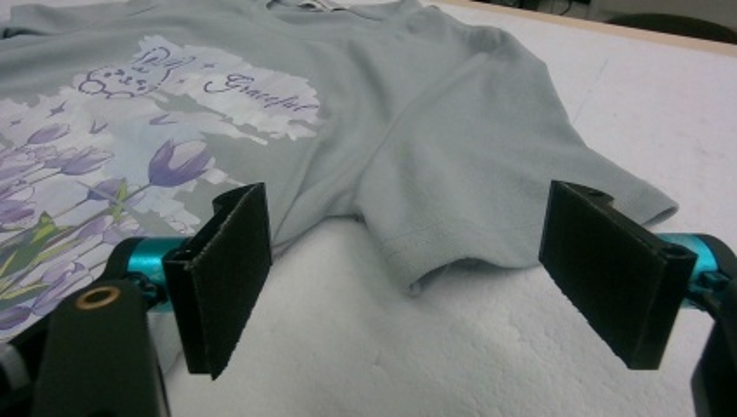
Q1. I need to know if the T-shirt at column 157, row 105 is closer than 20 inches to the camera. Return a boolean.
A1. True

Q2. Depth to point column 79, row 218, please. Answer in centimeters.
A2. Approx. 16.7 centimeters

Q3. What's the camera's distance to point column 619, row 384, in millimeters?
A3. Approx. 112 millimeters

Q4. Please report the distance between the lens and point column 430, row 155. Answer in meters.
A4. Approx. 0.196 meters

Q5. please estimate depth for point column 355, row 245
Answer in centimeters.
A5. Approx. 15.6 centimeters

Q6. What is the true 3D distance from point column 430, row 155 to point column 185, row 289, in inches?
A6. Approx. 6.0 inches

